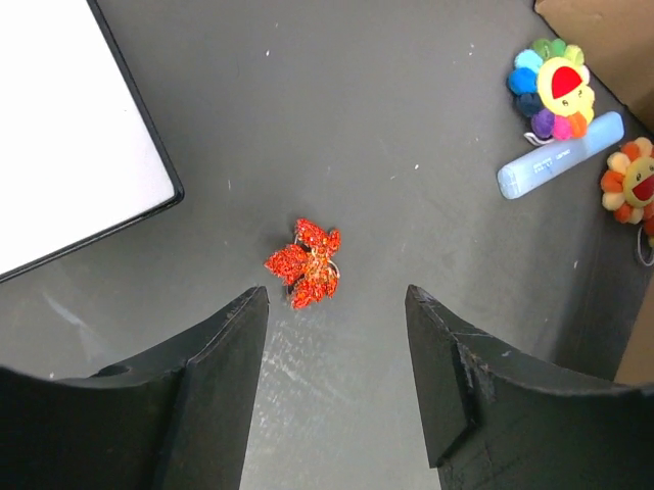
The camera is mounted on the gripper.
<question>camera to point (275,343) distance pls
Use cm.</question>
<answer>Point (275,343) sits about 20.9cm away.</answer>
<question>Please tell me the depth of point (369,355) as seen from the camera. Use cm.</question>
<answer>23.5cm or so.</answer>
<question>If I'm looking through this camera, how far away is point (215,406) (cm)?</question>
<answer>Roughly 8.9cm.</answer>
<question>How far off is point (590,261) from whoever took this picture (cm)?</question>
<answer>The camera is 31.7cm from point (590,261).</answer>
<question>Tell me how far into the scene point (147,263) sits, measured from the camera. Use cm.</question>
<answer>About 18.1cm from the camera.</answer>
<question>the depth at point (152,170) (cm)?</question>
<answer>Close to 15.7cm.</answer>
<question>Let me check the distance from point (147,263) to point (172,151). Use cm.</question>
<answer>~5.3cm</answer>
